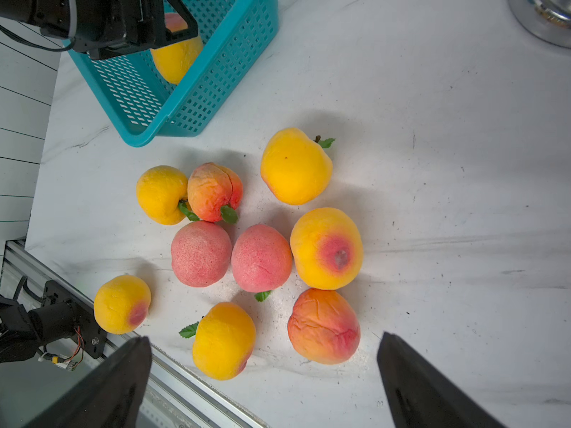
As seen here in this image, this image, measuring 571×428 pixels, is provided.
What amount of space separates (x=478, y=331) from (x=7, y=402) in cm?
92.2

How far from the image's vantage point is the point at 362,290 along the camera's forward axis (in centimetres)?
28.4

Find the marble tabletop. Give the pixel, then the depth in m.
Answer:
(447, 185), 0.264 m

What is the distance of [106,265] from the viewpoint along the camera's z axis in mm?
415

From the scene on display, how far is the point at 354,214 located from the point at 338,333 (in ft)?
0.406

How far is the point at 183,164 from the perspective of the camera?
36.8 cm

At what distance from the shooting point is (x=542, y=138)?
0.800 ft

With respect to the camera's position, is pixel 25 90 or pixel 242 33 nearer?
pixel 242 33

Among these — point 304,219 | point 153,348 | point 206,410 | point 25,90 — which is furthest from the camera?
point 25,90

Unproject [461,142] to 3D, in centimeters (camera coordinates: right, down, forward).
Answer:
(17.6, -6.7, 26.1)

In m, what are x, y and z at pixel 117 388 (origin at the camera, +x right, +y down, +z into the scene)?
(-0.054, 0.053, 0.072)

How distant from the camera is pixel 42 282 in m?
0.476

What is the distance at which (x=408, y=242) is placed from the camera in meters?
0.272

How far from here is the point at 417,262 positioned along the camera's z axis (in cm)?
26.9

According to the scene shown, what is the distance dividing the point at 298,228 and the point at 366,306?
0.119 meters

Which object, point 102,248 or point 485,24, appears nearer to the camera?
point 485,24

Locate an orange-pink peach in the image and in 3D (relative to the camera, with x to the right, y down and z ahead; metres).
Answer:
(323, 326), at (0.035, 0.100, 0.233)

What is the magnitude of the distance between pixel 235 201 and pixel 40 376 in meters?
0.591

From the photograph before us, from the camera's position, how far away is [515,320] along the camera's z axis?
244 mm
